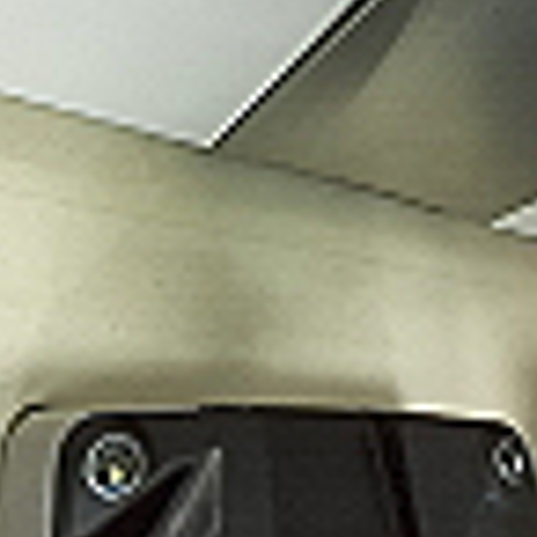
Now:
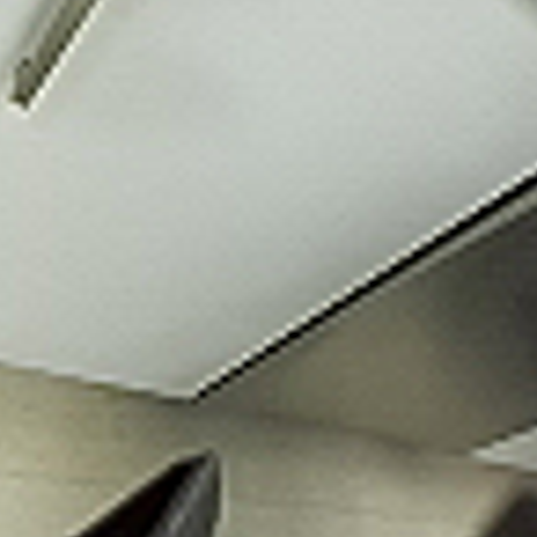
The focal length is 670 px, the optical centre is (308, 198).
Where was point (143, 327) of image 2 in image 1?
[153, 67]
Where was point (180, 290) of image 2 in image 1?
[175, 25]
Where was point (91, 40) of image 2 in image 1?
out of view
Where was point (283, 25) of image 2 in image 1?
out of view
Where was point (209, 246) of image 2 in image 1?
out of view
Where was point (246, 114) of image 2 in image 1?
out of view
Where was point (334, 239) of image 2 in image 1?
out of view
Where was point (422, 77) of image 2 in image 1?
out of view
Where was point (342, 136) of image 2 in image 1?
out of view
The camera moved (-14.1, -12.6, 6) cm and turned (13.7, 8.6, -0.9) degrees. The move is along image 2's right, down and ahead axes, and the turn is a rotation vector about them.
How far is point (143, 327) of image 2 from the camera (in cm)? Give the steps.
Match in image 1: (153, 67)
Lens distortion: small
With the camera's turn undone = (153, 67) rotated by (-13.7, -8.6, 0.9) degrees = (47, 224)
Parallax in y = 224 - 327 = -103 px
Pixels from centre = 224 - 198 = 26 px
Depth = (focal length · move down - pixels from centre · move ahead) / parallax = (670 · (-12.6) - 26 · 6) / (-103) = (-8442 - 156) / (-103) = -8598 / (-103) = 83.5 cm
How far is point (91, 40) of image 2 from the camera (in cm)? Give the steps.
Match in image 1: out of view, so can't triangulate
Estimated depth ≈ 47.4 cm
